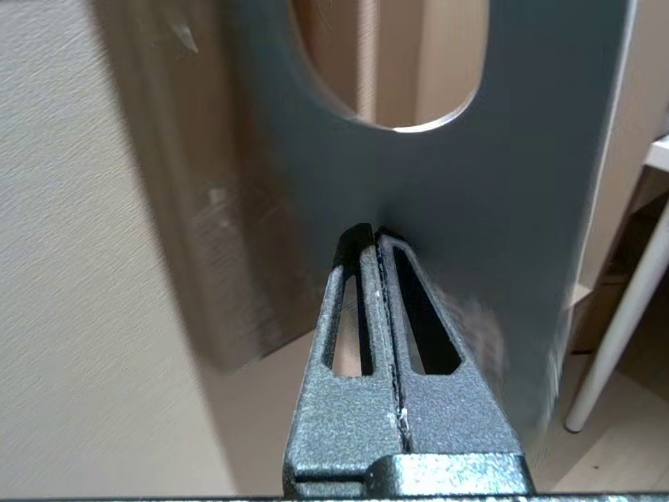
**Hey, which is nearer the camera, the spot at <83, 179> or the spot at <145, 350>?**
The spot at <83, 179> is the nearer one.

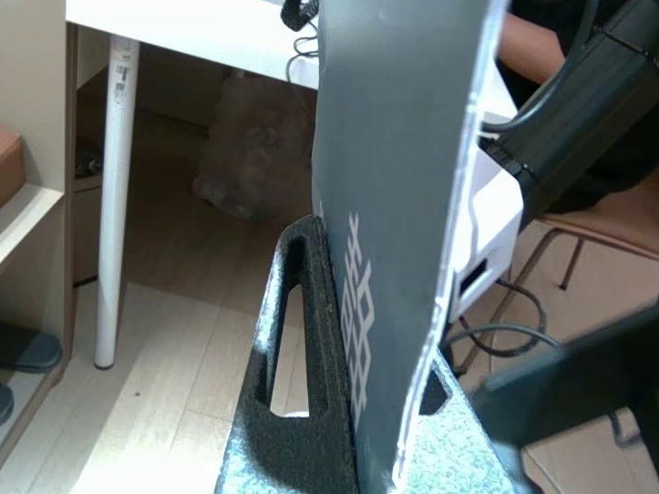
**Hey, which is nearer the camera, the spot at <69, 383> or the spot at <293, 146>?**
The spot at <69, 383> is the nearer one.

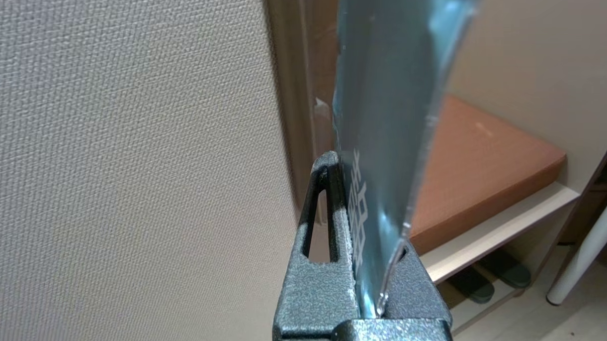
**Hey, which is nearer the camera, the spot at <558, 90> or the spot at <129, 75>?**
The spot at <129, 75> is the nearer one.

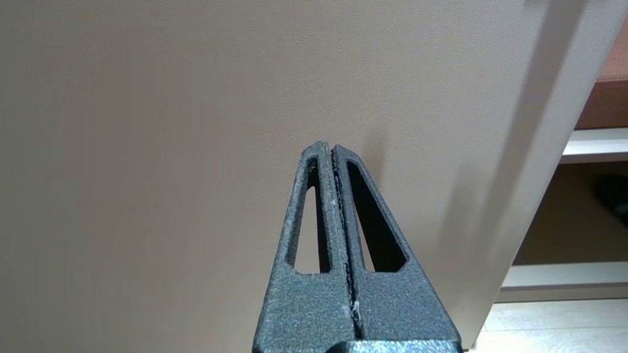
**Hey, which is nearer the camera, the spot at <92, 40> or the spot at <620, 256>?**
The spot at <92, 40> is the nearer one.

